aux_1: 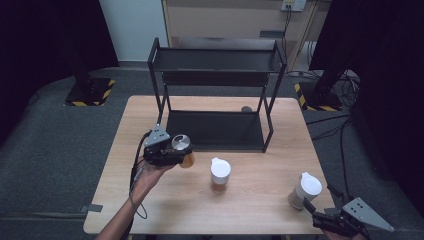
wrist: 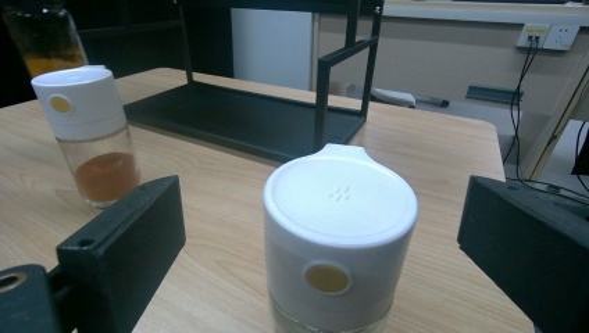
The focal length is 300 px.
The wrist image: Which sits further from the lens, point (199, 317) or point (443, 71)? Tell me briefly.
Of point (443, 71) and point (199, 317), the more distant from the viewpoint is point (443, 71).
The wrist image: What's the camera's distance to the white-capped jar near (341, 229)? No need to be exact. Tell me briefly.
The white-capped jar near (341, 229) sits 11 centimeters from the camera.
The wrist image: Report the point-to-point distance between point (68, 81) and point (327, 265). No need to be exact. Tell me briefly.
Point (68, 81) and point (327, 265) are 29 centimeters apart.
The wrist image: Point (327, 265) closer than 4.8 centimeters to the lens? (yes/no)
no
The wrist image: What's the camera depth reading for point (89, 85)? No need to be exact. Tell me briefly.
The z-distance from the camera to point (89, 85) is 27 centimeters.
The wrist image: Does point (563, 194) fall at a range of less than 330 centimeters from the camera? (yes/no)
yes
